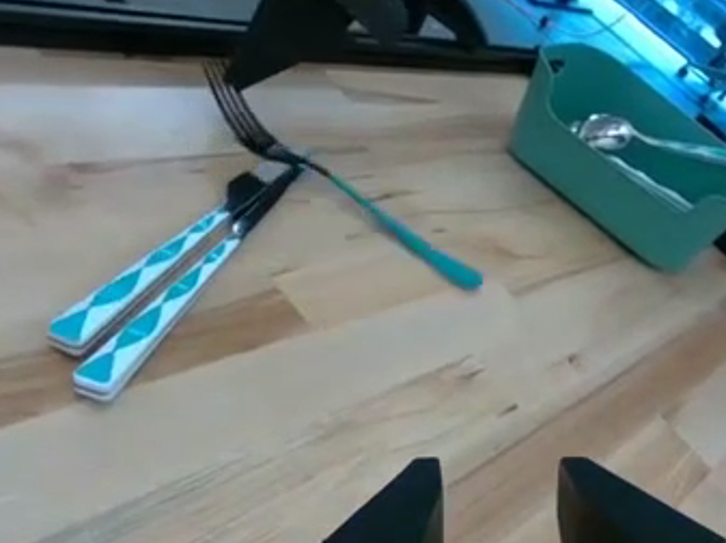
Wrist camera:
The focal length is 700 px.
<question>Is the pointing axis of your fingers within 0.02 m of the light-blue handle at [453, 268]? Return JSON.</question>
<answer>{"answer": false}</answer>
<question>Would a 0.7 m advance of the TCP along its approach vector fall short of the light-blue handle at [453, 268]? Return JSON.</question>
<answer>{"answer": false}</answer>
